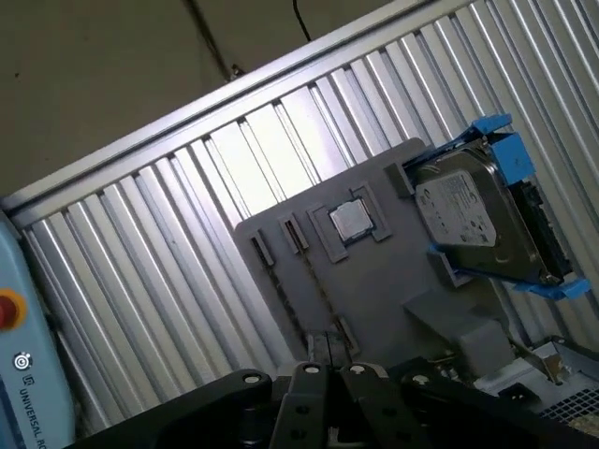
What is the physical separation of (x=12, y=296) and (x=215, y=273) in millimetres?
180

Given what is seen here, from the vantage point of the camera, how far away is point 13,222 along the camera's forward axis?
1.207 feet

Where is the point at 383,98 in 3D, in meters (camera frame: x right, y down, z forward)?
(0.084, -0.131, 0.372)

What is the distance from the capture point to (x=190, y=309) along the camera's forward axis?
1.212 ft

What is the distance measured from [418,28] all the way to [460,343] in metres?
0.31

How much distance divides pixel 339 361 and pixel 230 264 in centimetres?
25.8

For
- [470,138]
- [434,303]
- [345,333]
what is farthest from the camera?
[345,333]

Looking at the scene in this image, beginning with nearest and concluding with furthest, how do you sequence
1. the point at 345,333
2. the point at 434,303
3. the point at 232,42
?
the point at 434,303, the point at 345,333, the point at 232,42

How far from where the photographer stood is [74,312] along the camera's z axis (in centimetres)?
36.8

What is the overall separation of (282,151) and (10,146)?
1.16 metres

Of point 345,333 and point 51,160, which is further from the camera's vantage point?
point 51,160

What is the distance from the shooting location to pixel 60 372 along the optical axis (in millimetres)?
336

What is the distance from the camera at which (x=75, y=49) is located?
3.656 feet

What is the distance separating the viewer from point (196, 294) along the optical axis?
370 mm

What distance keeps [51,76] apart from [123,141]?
3.349 feet

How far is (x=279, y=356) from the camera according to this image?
369mm

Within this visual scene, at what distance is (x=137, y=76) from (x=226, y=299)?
100.4 cm

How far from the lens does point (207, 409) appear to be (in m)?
0.09

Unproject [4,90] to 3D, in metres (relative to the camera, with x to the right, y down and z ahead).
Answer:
(-0.903, -0.422, 1.118)

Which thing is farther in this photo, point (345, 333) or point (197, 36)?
point (197, 36)

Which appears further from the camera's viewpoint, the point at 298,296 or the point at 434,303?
the point at 298,296

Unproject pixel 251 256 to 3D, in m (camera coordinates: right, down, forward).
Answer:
(-0.047, 0.027, 0.359)

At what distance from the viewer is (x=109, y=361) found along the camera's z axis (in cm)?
36.8
